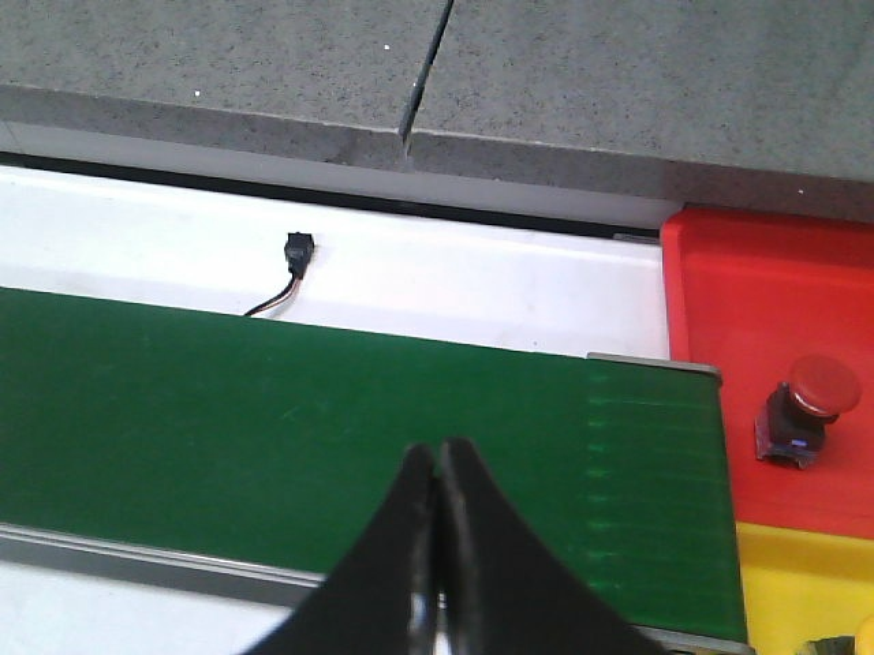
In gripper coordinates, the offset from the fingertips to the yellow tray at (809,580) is 21cm to the right, 20cm down and 20cm forward.
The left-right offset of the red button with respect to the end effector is 21cm to the right.
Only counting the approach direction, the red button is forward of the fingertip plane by 23cm.
